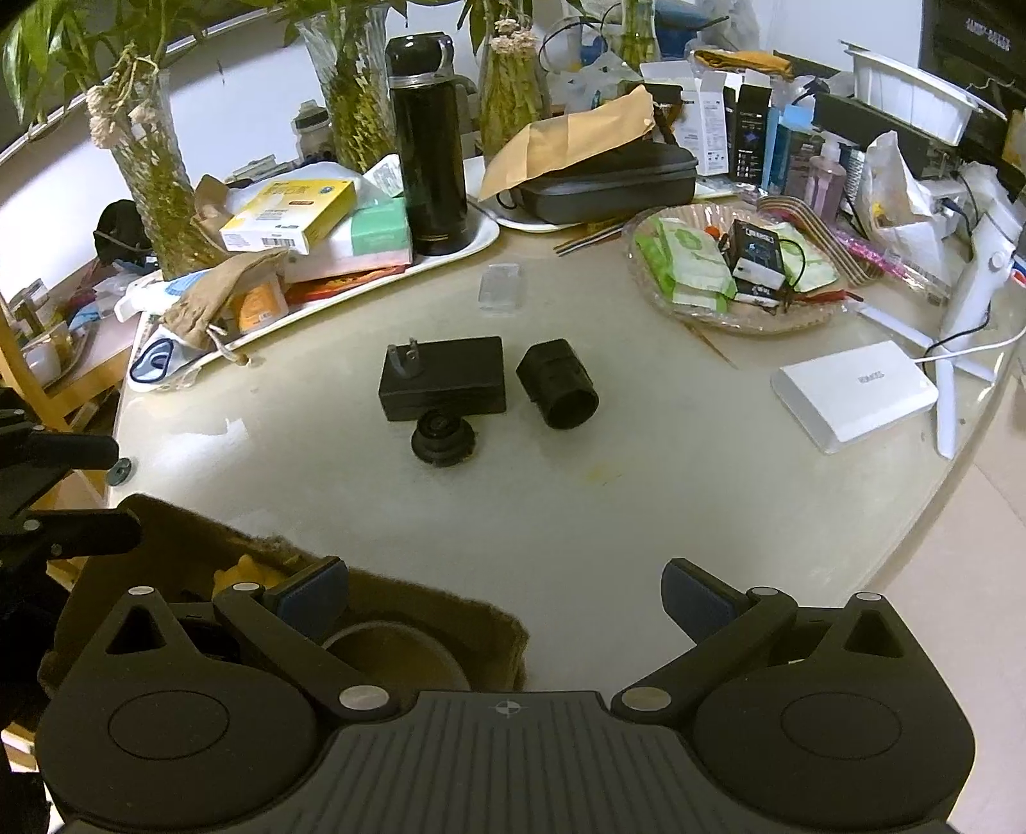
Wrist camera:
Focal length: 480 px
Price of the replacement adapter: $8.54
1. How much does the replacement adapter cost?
It costs $8.54.
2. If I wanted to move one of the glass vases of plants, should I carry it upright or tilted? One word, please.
Upright
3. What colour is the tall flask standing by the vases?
The flask is black.
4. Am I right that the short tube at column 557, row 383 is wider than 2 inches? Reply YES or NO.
NO
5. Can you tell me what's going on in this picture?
A gripper hovers over a cluttered round-edged table holding a few black parts in the middle, with vases of plants, a flask, boxes, packets and other household items around the back.
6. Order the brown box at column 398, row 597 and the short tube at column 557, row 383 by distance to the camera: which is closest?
the brown box
